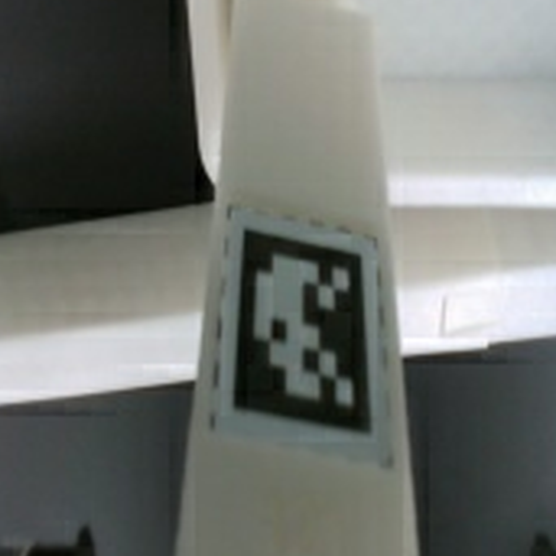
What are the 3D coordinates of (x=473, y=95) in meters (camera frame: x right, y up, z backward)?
(0.060, 0.032, -0.160)

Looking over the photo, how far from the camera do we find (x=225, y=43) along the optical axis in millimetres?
131

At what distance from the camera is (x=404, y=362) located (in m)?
0.226

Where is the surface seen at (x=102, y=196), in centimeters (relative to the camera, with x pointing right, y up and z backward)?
(-6.3, 1.6, -18.7)

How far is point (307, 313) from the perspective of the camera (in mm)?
82

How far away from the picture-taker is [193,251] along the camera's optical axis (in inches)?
7.06

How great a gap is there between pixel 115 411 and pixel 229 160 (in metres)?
0.171

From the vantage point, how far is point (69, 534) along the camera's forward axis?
0.293 meters

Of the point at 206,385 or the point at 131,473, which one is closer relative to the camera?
the point at 206,385

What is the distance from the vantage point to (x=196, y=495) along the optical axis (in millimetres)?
68

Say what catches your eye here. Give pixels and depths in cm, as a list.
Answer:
- leg (307, 323): 8.1 cm

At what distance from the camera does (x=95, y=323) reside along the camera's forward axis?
0.173 m

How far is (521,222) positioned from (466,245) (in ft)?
0.055

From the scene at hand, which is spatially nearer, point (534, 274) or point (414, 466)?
point (534, 274)

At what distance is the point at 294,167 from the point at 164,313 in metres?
0.089

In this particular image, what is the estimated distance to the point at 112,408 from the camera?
241 millimetres

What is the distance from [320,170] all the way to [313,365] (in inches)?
0.99

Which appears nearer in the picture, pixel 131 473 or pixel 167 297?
pixel 167 297
